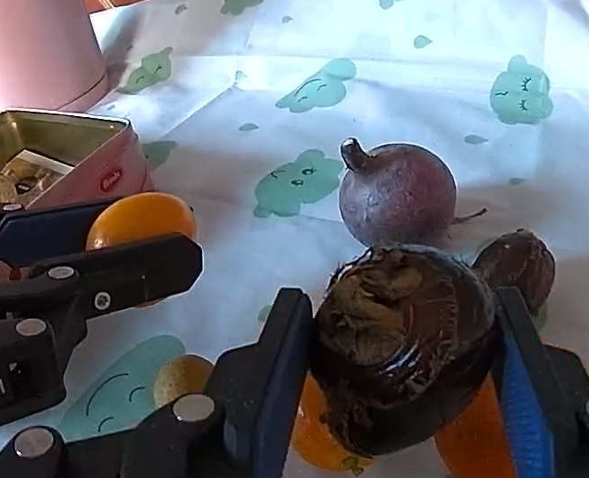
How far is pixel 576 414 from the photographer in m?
0.074

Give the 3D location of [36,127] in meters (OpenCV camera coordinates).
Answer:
(-0.185, -0.071, 0.351)

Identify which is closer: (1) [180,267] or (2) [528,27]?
(1) [180,267]

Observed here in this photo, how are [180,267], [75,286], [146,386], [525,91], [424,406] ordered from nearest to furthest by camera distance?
1. [424,406]
2. [75,286]
3. [180,267]
4. [146,386]
5. [525,91]

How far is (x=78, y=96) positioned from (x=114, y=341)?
0.290m

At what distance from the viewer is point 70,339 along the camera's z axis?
0.410ft

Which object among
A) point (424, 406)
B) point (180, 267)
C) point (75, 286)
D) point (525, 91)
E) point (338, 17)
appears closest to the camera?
point (424, 406)

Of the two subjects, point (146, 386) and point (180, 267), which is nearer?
point (180, 267)

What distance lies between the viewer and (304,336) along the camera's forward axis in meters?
0.109

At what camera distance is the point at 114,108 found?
1.418ft

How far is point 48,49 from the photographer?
16.07 inches

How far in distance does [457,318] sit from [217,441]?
49 millimetres

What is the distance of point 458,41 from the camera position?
371mm

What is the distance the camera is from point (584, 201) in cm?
24.9

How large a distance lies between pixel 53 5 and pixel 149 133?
0.152m

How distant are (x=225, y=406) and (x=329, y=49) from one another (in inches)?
14.61

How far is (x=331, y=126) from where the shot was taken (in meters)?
0.354

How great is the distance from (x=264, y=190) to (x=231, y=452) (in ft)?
0.760

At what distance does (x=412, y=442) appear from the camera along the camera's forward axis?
0.105 meters

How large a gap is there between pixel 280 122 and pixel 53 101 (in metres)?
0.209

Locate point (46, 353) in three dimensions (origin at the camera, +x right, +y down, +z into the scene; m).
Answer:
(-0.053, 0.025, 0.107)

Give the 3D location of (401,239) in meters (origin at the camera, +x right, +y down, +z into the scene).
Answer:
(0.045, 0.000, 0.226)

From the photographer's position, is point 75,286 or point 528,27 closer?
point 75,286
